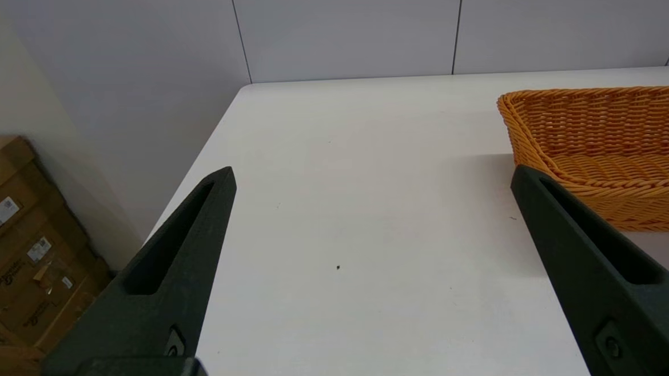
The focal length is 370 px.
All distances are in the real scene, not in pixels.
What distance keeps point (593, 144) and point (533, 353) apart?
0.301 meters

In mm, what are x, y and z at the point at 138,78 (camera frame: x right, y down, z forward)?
(-397, -222, 765)

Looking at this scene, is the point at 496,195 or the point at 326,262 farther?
the point at 496,195

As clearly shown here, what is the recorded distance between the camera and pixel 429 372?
0.921ft

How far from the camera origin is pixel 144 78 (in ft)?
2.505

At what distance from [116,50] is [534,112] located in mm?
744

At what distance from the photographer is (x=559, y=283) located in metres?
0.093

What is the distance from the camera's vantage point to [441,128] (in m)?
0.560

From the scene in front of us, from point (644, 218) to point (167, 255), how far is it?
421 millimetres

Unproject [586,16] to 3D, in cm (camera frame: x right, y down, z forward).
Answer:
(45.0, -30.7, 63.5)

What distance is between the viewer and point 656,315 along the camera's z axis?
6.4 centimetres

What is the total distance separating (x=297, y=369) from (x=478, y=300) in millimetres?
169

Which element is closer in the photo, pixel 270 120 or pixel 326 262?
pixel 326 262

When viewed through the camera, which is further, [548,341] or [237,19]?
[237,19]

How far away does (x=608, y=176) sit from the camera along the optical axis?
42.1 centimetres

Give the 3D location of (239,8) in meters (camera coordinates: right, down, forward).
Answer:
(-0.167, -0.319, 0.665)

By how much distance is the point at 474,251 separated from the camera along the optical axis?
370 mm

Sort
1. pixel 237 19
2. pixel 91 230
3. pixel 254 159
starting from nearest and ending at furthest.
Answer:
pixel 254 159
pixel 237 19
pixel 91 230

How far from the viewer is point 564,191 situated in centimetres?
10.0

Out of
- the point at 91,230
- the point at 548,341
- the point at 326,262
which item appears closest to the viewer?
the point at 548,341

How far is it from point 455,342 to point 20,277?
3.592ft

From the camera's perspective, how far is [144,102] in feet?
2.622

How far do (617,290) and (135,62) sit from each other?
2.785ft
